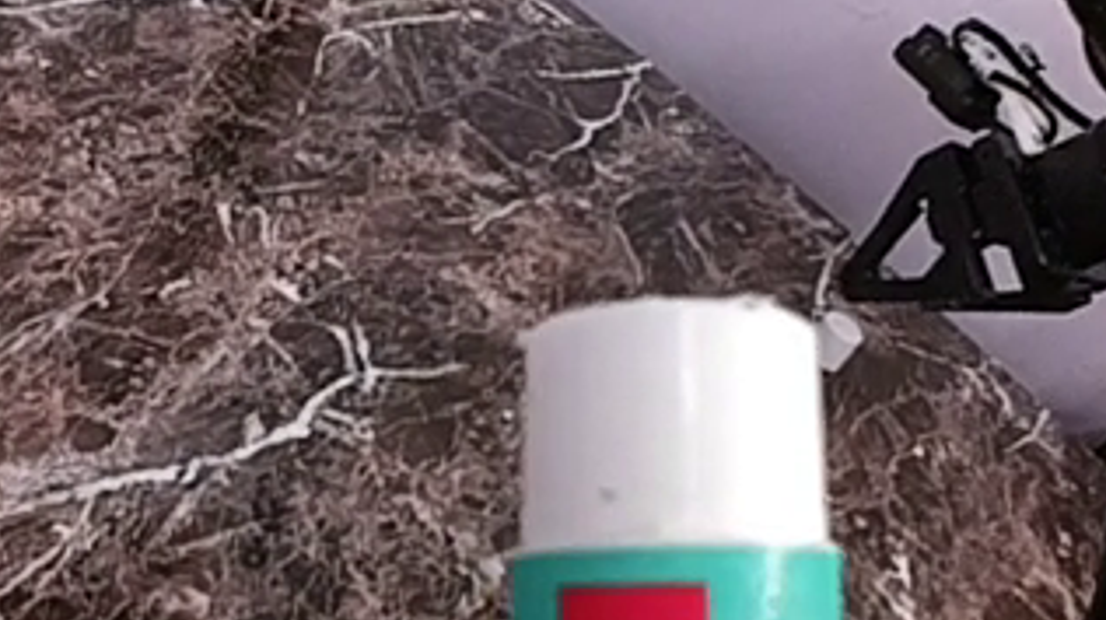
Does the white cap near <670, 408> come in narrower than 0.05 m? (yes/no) Yes.
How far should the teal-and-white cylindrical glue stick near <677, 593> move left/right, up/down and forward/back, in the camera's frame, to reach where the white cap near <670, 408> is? Left 0.000 m, up 0.011 m, forward 0.003 m.
